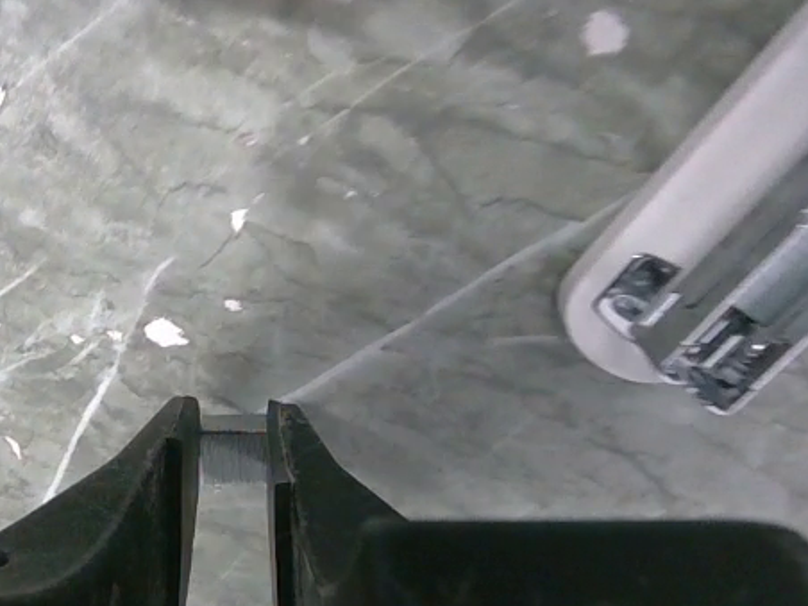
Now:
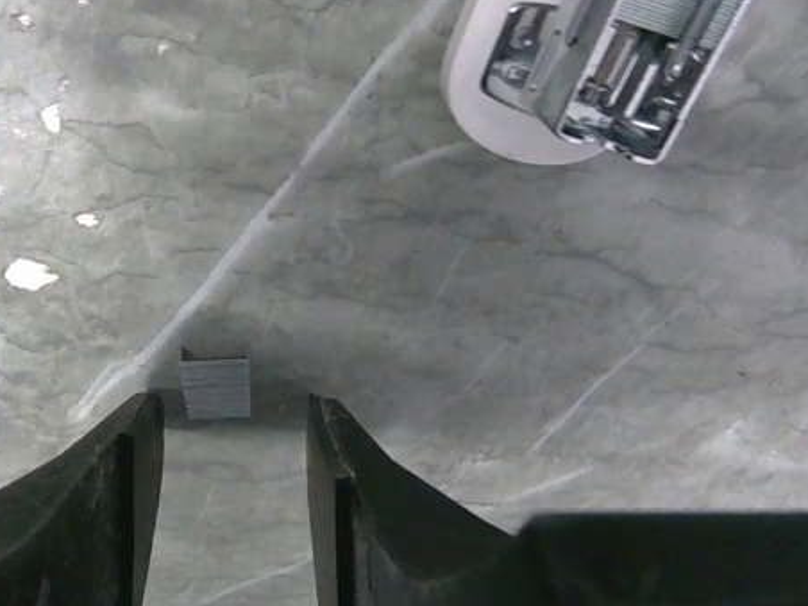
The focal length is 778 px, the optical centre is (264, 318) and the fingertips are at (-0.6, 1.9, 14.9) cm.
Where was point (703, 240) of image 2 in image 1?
[721, 469]
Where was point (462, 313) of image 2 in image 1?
[508, 471]
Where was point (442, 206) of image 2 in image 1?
[522, 381]
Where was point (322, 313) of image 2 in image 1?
[394, 437]
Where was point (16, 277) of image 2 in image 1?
[153, 332]
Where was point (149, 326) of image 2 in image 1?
[247, 404]
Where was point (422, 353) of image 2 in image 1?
[464, 493]
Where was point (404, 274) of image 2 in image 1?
[473, 425]
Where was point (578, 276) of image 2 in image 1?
[612, 468]
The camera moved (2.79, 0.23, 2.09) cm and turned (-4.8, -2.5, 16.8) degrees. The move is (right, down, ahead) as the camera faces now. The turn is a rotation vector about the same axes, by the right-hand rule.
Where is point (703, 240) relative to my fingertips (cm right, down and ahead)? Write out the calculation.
In image 1: (721, 469)
Lens distortion: small
With the camera's turn undone = (721, 469) rotated by (4.8, 2.5, -16.8) degrees = (780, 261)
Shift in x = 780 - 703 = 77 px
Pixels from centre = 780 - 264 = 516 px
Depth = (focal length · move right - pixels from centre · move ahead) / shift = (778 · 2.79 - 516 · 2.09) / 77 = (2170.62 - 1078.44) / 77 = 1092.18 / 77 = 14.2 cm
Right of the camera = (x - centre x) · depth / focal length = (703 - 264) · 14.2 / 778 = 8.0 cm
Down from the camera = (y - centre y) · depth / focal length = (240 - 318) · 14.2 / 778 = -1.4 cm
Offset = (right, down, depth) - fingertips = (8.0, -1.4, 14.2) - (-0.6, 1.9, 14.9) = (8.6, -3.3, -0.7) cm
Between the fingers? no
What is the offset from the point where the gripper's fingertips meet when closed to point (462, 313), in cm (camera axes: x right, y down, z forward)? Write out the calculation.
In image 1: (508, 471)
Lens distortion: small
With the camera's turn undone = (508, 471) rotated by (4.8, 2.5, -16.8) degrees = (568, 325)
Shift in x = 568 - 462 = 106 px
Pixels from centre = 568 - 264 = 304 px
Depth = (focal length · move right - pixels from centre · move ahead) / shift = (778 · 2.79 - 304 · 2.09) / 106 = (2170.62 - 635.36) / 106 = 1535.26 / 106 = 14.5 cm
Right of the camera = (x - centre x) · depth / focal length = (462 - 264) · 14.5 / 778 = 3.7 cm
Down from the camera = (y - centre y) · depth / focal length = (313 - 318) · 14.5 / 778 = -0.1 cm
Offset = (right, down, depth) - fingertips = (3.7, -0.1, 14.5) - (-0.6, 1.9, 14.9) = (4.3, -2.0, -0.4) cm
Between the fingers? maybe
